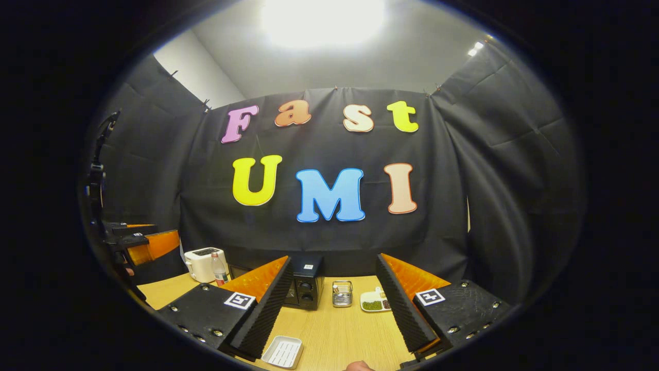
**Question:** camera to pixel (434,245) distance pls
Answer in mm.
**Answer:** Around 743 mm.

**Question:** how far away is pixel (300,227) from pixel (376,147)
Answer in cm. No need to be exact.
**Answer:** Estimated: 65 cm.

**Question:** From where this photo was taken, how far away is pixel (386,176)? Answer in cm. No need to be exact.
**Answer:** It's about 85 cm away.

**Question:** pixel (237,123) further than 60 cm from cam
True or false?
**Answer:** true

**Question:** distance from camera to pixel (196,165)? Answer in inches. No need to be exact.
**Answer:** It's 34 in away.

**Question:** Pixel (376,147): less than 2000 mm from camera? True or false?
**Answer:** true

